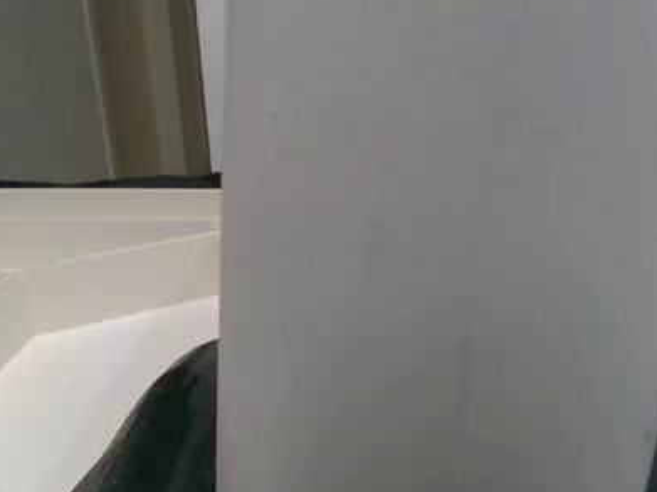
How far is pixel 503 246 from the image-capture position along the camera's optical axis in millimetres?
53

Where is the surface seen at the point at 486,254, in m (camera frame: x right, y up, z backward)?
(0.012, -0.001, -0.053)

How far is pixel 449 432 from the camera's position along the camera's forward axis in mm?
54

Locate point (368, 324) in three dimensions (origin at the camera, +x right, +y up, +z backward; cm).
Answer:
(0.3, -0.6, -5.3)

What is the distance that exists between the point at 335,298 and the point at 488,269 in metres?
0.012

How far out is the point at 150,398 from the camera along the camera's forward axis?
0.072 meters

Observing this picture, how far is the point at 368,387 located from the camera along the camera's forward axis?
0.175 ft

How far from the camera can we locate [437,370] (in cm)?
5.3

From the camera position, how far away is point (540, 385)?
0.176 feet

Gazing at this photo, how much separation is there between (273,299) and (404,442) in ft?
0.051

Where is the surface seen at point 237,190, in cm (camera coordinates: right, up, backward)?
(-0.7, 0.4, -5.5)

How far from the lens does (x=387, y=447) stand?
54 mm

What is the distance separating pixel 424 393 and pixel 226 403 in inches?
0.66

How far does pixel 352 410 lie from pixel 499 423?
0.012 m

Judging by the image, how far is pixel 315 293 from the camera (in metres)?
0.053

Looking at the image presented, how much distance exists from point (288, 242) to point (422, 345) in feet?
0.044

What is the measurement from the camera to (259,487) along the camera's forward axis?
5.5cm
